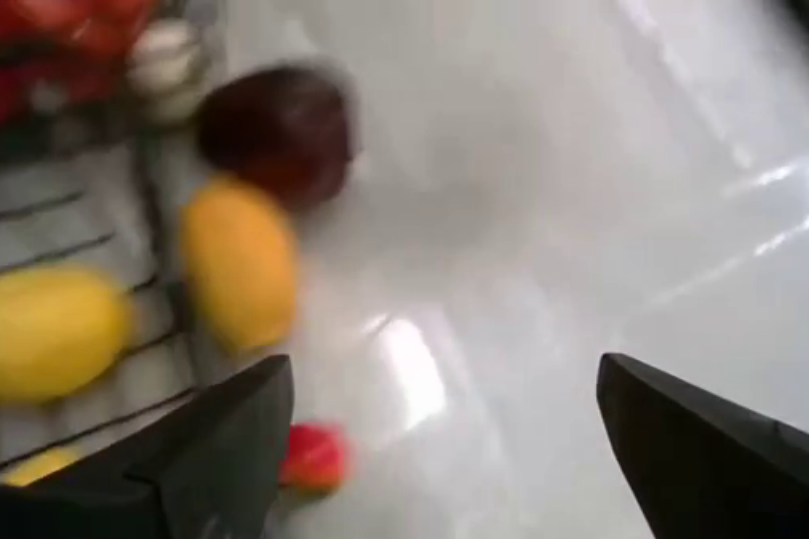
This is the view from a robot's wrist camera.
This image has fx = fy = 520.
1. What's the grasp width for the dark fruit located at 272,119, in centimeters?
7 cm.
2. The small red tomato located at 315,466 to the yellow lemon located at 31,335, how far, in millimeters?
121 mm.
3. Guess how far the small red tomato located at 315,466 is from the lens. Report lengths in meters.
0.22 m.
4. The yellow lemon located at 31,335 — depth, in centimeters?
20 cm.
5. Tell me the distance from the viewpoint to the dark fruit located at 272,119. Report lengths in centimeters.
23 cm.
